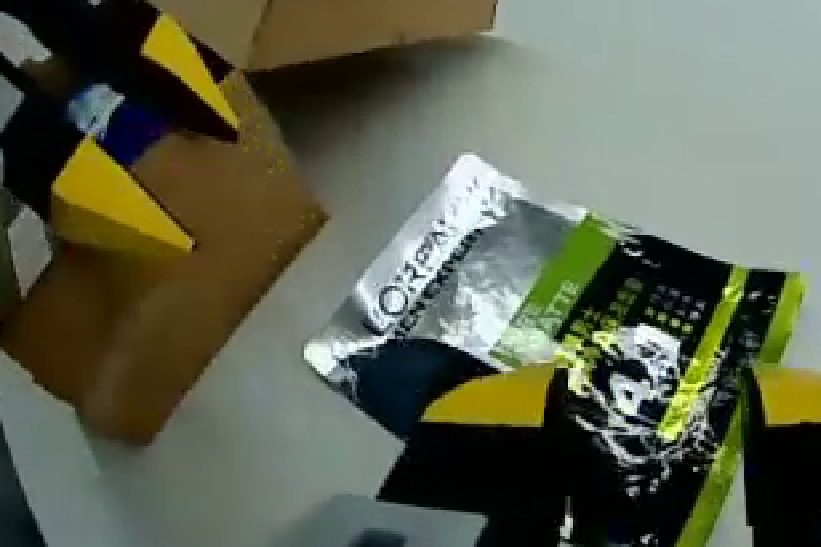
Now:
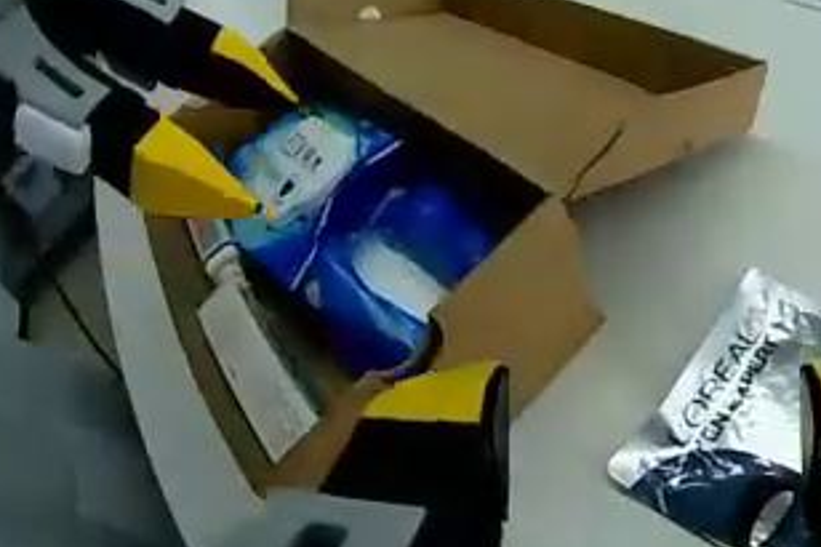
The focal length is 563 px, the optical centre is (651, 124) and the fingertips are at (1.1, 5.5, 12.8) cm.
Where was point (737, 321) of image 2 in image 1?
[440, 208]
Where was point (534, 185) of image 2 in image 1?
[226, 63]
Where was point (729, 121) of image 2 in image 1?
[454, 17]
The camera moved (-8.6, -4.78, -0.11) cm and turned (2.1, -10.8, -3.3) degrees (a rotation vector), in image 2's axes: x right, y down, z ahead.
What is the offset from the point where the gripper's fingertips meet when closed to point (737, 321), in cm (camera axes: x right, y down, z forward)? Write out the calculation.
In image 1: (440, 208)
Lens distortion: too large to triangulate
Estimated depth ≈ 24.5 cm
Right of the camera ≈ 3.9 cm
Down from the camera ≈ 9.1 cm
From the fingertips = (right, down, depth) − fingertips = (3.9, 9.1, 24.5) − (1.1, 5.5, 12.8) = (2.8, 3.6, 11.7) cm
If I closed now, would that point be between the fingertips? no
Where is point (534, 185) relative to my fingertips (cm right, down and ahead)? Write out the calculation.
In image 1: (226, 63)
Lens distortion: too large to triangulate
Estimated depth ≈ 20.4 cm
Right of the camera = (x − centre x) × depth ÷ focal length = (534 − 651) × 20.4 ÷ 563 = -4.2 cm
Down from the camera = (y − centre y) × depth ÷ focal length = (185 − 124) × 20.4 ÷ 563 = 2.2 cm
From the fingertips = (right, down, depth) − fingertips = (-4.2, 2.2, 20.4) − (1.1, 5.5, 12.8) = (-5.3, -3.3, 7.6) cm
If I closed now, would that point be between the fingertips? no
